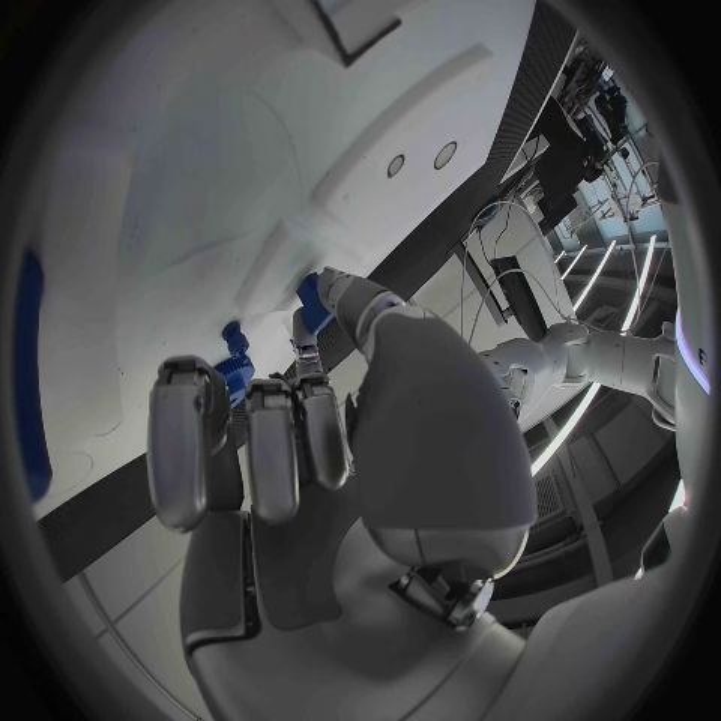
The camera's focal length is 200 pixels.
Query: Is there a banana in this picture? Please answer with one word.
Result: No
Query: Tell me the distance between the camera and the point @ (226, 167). Use centimetres.
Result: 4.6 cm
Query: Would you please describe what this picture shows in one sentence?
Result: A fisheye view shows a grey robotic hand reaching toward a pale surface with some blue objects on it, with another robot arm, cables and bright strips of light to the right.
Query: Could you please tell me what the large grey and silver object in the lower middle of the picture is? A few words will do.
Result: A robotic hand
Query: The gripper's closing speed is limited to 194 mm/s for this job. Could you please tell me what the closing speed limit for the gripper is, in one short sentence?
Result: The gripper's closing speed limit is 194 mm/s.
Query: Could you check if the point at (295, 269) is closer to the camera than 18 cm? Reply YES or NO.
Result: YES
